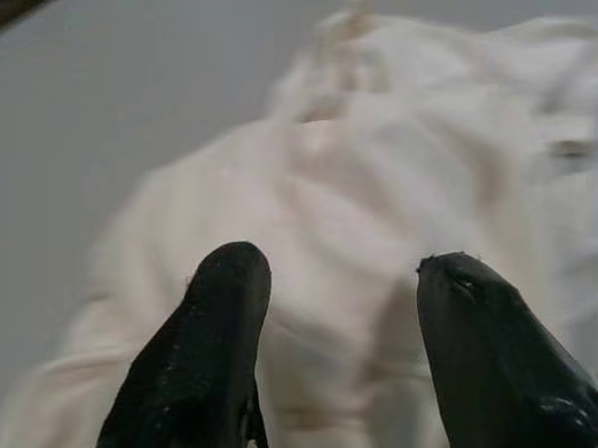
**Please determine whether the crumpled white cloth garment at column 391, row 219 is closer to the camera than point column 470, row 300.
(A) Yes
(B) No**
B

